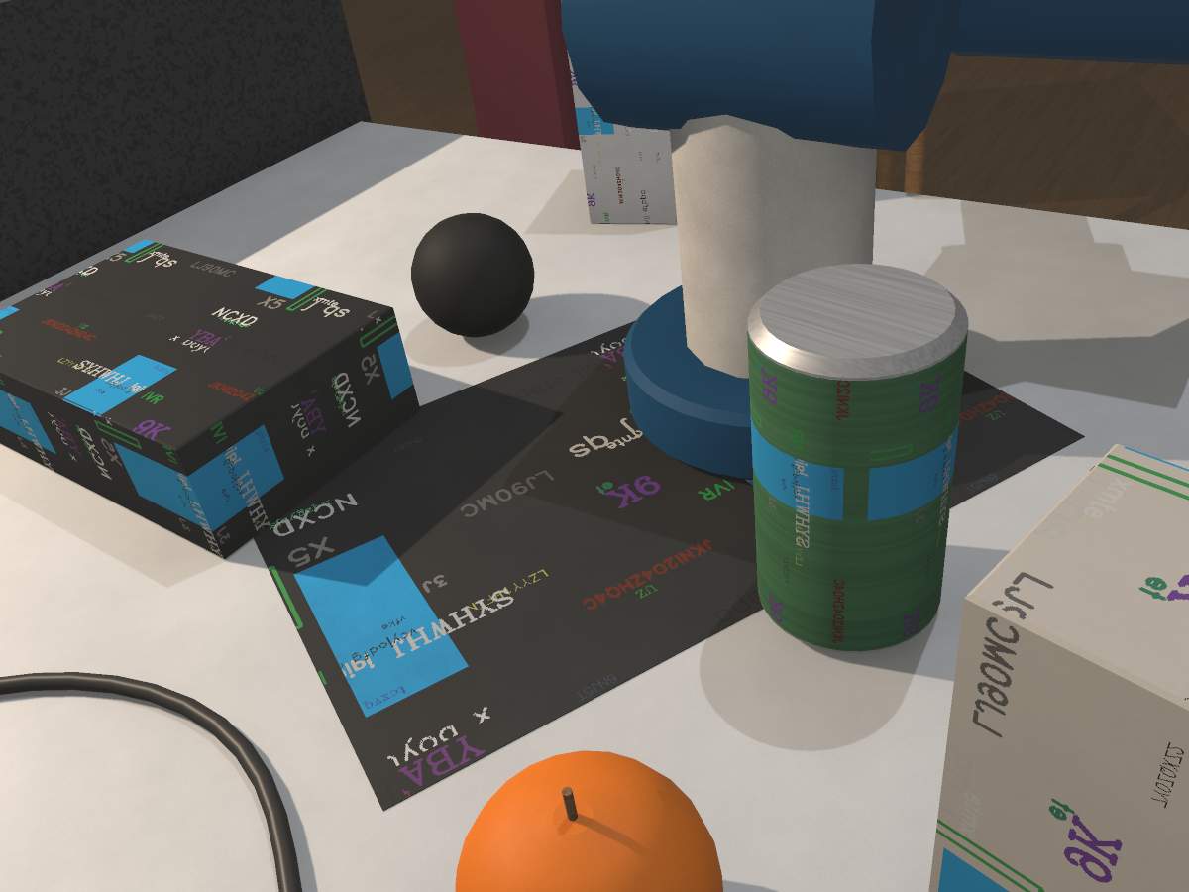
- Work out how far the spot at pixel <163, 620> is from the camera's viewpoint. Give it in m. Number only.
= 0.426
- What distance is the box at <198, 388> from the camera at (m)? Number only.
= 0.454
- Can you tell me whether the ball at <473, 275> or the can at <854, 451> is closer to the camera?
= can
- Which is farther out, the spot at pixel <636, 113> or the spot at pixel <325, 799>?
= spot at pixel <636, 113>
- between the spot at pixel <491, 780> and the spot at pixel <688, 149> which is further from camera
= spot at pixel <688, 149>
